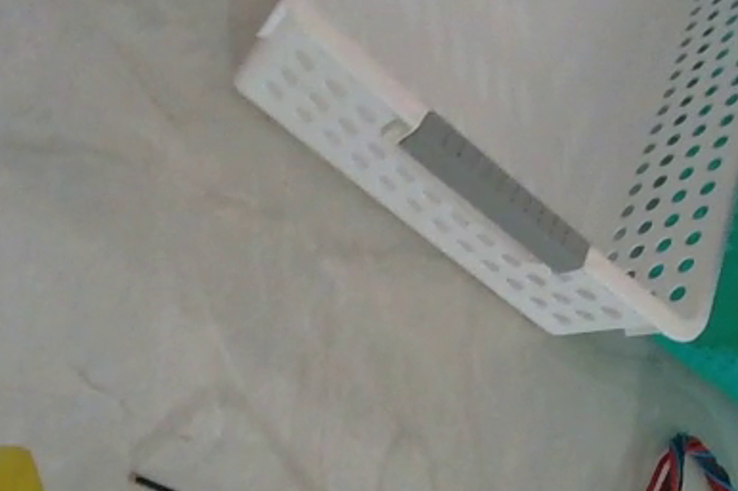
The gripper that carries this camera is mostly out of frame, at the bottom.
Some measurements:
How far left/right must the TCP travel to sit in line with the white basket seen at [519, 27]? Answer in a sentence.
The lateral shift required before the jaws line up with the white basket is 0.058 metres right.
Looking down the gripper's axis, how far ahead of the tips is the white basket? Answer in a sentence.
Moving straight along its axis, the tool tip reaches the level of the white basket after 0.337 metres.
